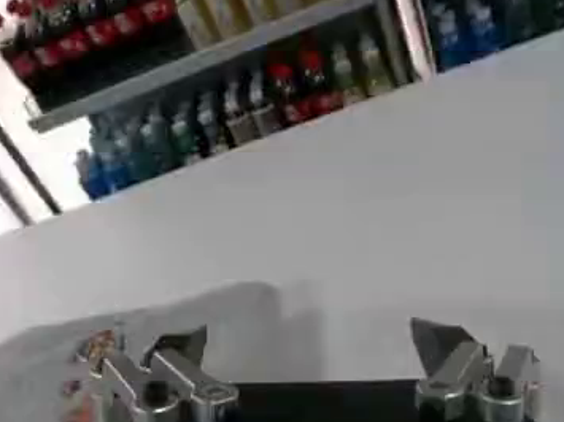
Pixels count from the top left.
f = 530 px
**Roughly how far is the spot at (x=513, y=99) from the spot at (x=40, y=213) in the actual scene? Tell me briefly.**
Approximately 2.212 m.

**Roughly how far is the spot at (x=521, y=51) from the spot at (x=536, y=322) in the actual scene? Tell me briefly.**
Approximately 0.321 m.

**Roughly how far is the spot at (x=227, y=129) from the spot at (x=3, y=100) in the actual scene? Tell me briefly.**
Approximately 1.138 m.

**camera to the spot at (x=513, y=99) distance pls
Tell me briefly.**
0.416 m.

